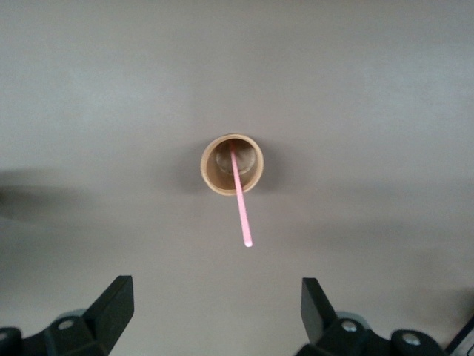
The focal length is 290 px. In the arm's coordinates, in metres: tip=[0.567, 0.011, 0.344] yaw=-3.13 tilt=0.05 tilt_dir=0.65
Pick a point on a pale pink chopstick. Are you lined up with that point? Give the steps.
Pale pink chopstick: at (244, 220)
Going straight down, the gripper lands at: (237, 185)
Error right in the picture ≈ 0.014 m
Error up in the picture ≈ -0.009 m
Picture right, in the arm's axes = (cos(yaw), sin(yaw)) = (cos(-3.13), sin(-3.13)) = (-1.000, -0.012)
Picture up, in the arm's axes = (-sin(yaw), cos(yaw)) = (0.012, -1.000)
Move = error right × picture right + error up × picture up = 0.014 × (-1.000, -0.012) + (-0.009) × (0.012, -1.000) = (-0.014, 0.009) m
New position = tip + move = (0.567, 0.011) + (-0.014, 0.009) = (0.553, 0.020) m
Length of the move = √((-0.014)² + 0.009²) = 0.017 m
Lined up (within 0.02 m)? 0.017 < 0.02, so yes
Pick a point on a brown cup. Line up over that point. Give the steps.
Brown cup: at (219, 183)
Going straight down, the gripper lands at: (237, 185)
Error right in the picture ≈ -0.022 m
Error up in the picture ≈ 0.018 m
Picture right, in the arm's axes = (cos(yaw), sin(yaw)) = (cos(-3.13), sin(-3.13)) = (-1.000, -0.012)
Picture up, in the arm's axes = (-sin(yaw), cos(yaw)) = (0.012, -1.000)
Move = error right × picture right + error up × picture up = -0.022 × (-1.000, -0.012) + 0.018 × (0.012, -1.000) = (0.022, -0.018) m
New position = tip + move = (0.567, 0.011) + (0.022, -0.018) = (0.589, -0.007) m
Length of the move = √(0.022² + (-0.018)²) = 0.028 m
Lined up to begin with (within 0.02 m)? 0.028 ≥ 0.02, so no
